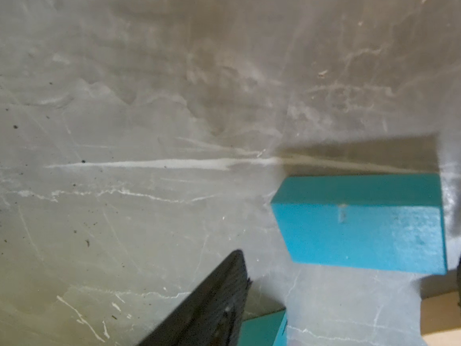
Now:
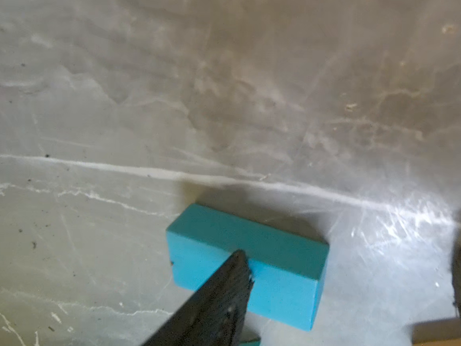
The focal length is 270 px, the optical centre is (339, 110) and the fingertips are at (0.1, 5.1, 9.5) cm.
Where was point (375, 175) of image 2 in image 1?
[356, 137]
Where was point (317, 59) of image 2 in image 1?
[285, 34]
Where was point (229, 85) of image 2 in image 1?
[215, 72]
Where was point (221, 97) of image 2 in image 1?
[211, 84]
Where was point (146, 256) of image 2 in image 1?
[177, 242]
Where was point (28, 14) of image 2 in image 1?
[46, 37]
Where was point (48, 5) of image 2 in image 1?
[60, 26]
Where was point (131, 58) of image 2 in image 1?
[132, 61]
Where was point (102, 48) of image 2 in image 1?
[108, 56]
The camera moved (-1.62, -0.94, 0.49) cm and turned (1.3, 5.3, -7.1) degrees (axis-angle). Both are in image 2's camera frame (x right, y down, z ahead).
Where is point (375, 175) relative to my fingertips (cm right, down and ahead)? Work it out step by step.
In image 1: (356, 137)
Lens distortion: small
Without the rotation = (356, 137) rotated by (-1.3, -5.3, 7.1) degrees = (327, 144)
Shift in x = 327 - 375 = -48 px
Pixels from centre = 327 - 339 = -12 px
Depth = (focal length · move right - pixels from centre · move ahead) / shift = (270 · (-1.62) - (-12) · 0.49) / (-48) = (-437.4 - (-5.88)) / (-48) = -431.52 / (-48) = 9.0 cm
Right of the camera ≈ 1.2 cm
Down from the camera ≈ 2.0 cm
Offset = (right, down, depth) - fingertips = (1.2, 2.0, 9.0) - (0.1, 5.1, 9.5) = (1.1, -3.1, -0.5) cm
Would the fingertips close on that exact spot? no
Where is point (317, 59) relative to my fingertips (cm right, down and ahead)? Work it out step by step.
In image 1: (285, 34)
Lens distortion: small
Without the rotation = (285, 34) rotated by (-1.3, -5.3, 7.1) degrees = (269, 31)
Shift in x = 269 - 317 = -48 px
Pixels from centre = 269 - 339 = -70 px
Depth = (focal length · move right - pixels from centre · move ahead) / shift = (270 · (-1.62) - (-70) · 0.49) / (-48) = (-437.4 - (-34.3)) / (-48) = -403.1 / (-48) = 8.4 cm
Right of the camera = (x - centre x) · depth / focal length = (317 - 339) · 8.4 / 270 = -0.7 cm
Down from the camera = (y - centre y) · depth / focal length = (59 - 110) · 8.4 / 270 = -1.6 cm
Offset = (right, down, depth) - fingertips = (-0.7, -1.6, 8.4) - (0.1, 5.1, 9.5) = (-0.8, -6.7, -1.1) cm
Would the fingertips close on that exact spot? no
